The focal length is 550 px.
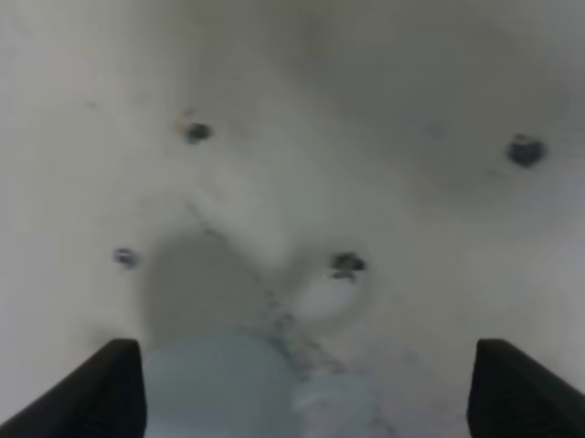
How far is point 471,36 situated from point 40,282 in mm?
214

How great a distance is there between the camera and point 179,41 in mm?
201

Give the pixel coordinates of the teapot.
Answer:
[215,388]

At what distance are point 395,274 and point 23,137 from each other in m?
0.171

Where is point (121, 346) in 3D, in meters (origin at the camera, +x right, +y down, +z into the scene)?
(-0.034, 0.026, 0.111)

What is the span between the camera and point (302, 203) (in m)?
0.198

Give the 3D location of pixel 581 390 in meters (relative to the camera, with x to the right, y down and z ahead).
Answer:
(0.092, 0.055, 0.177)

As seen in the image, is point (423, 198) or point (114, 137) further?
point (114, 137)

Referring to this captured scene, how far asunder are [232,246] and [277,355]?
4.7cm

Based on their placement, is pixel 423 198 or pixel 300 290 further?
pixel 300 290

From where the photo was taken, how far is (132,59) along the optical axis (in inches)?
8.32

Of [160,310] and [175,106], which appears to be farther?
[160,310]

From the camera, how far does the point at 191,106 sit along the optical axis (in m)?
0.206

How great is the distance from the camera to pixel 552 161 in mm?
162

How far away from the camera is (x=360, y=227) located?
191mm

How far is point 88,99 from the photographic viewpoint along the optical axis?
0.738ft

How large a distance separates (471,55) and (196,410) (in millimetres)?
181

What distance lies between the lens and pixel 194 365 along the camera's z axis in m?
0.238
